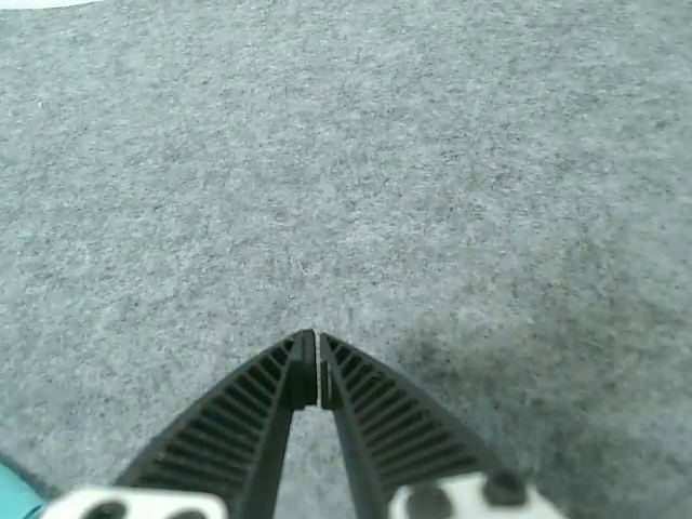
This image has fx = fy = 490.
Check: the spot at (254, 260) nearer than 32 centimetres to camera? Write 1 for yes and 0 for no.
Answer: 1
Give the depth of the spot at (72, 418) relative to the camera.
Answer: Roughly 16.8 centimetres.
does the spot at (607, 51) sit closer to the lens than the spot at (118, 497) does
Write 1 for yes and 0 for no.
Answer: 0
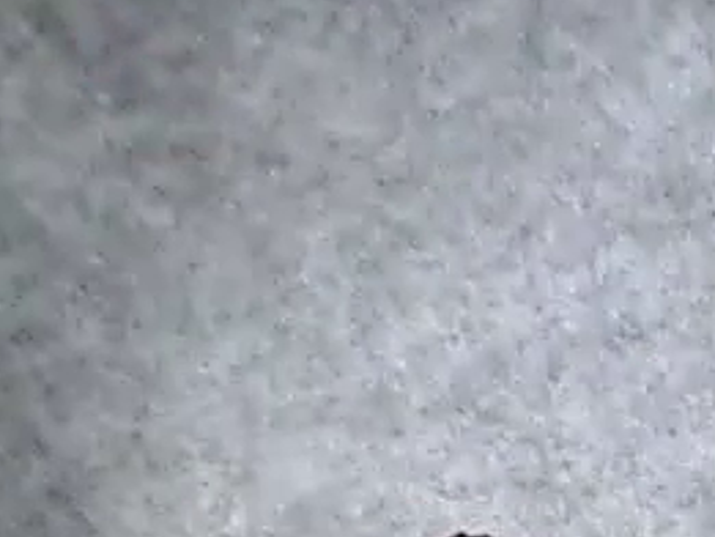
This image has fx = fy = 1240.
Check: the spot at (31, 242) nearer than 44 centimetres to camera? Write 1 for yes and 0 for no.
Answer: 1
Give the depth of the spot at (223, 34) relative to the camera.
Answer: Roughly 21.4 centimetres.
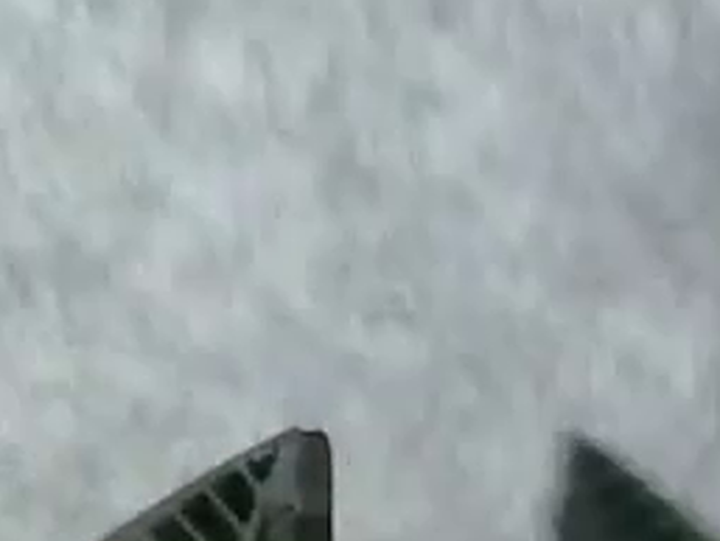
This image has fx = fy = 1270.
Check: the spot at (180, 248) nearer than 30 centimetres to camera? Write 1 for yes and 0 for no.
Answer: 1
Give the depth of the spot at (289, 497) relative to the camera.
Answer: Roughly 12.2 centimetres.
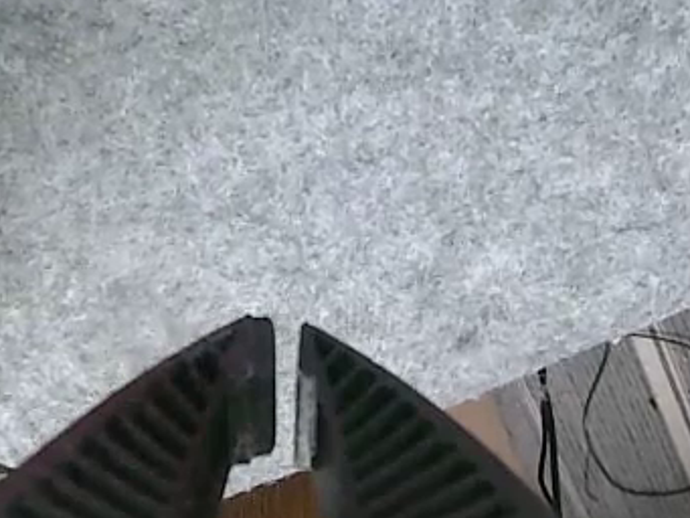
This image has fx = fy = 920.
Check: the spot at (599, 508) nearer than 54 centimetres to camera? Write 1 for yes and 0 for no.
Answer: 0
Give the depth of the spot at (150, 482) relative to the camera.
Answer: Roughly 9.8 centimetres.
